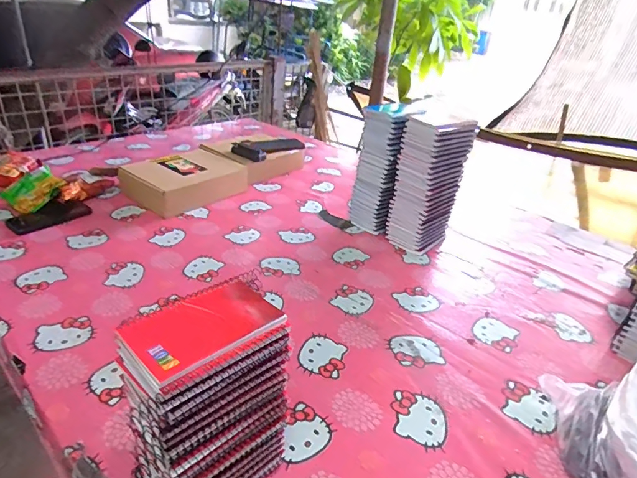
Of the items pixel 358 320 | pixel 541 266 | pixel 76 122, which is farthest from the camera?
pixel 76 122

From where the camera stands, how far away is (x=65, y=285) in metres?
0.739

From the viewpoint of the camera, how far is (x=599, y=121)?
1.578m

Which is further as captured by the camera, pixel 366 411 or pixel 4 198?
pixel 4 198

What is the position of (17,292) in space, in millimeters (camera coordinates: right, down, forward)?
(-515, 92, 699)

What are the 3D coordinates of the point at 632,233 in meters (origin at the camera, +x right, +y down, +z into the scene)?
(1.094, -0.021, 1.514)

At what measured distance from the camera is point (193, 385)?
0.333m

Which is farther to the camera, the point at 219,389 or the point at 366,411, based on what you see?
the point at 366,411

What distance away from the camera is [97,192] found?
1.050m

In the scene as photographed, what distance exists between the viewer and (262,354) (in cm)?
38.2

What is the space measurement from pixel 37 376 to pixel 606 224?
1.766 metres

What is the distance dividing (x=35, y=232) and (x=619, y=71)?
1850mm

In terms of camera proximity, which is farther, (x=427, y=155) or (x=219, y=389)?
(x=427, y=155)

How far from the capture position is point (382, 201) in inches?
38.21

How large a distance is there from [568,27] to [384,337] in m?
1.483

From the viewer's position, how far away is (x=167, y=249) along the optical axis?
0.875m

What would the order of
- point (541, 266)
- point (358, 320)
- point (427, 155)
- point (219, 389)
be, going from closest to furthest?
point (219, 389), point (358, 320), point (427, 155), point (541, 266)

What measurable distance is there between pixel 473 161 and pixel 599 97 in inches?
18.47

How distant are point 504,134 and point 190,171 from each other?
129.8 centimetres

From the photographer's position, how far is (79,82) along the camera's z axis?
4.481 feet

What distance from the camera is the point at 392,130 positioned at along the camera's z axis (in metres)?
0.897

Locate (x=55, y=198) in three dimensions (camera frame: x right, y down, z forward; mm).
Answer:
(-615, -94, 960)

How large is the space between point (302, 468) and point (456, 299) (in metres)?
0.459
